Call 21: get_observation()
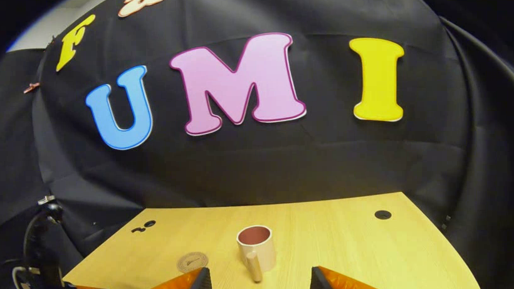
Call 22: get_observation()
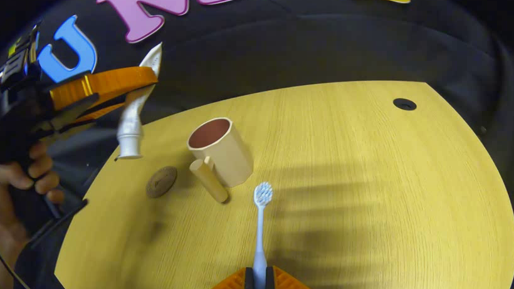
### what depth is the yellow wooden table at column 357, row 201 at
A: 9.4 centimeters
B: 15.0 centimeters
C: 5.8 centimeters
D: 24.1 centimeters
D

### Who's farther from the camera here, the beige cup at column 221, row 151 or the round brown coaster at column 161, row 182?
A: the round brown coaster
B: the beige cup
A

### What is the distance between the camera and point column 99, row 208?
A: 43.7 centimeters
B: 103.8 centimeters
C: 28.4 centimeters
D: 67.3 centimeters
A

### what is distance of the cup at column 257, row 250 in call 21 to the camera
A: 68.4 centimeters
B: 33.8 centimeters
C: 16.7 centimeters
B

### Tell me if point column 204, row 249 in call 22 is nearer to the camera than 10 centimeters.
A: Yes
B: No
B

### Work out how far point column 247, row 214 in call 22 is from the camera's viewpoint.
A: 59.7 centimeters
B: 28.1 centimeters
B

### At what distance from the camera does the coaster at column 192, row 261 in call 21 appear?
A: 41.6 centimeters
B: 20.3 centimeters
A

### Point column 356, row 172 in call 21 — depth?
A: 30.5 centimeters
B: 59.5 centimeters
B

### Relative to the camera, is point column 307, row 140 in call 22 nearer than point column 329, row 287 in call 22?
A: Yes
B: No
B

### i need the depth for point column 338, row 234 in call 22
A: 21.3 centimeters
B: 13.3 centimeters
A

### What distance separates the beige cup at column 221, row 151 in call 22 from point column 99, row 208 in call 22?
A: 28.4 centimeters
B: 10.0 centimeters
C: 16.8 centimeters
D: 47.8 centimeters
D

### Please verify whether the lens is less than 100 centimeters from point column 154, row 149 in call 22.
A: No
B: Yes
B

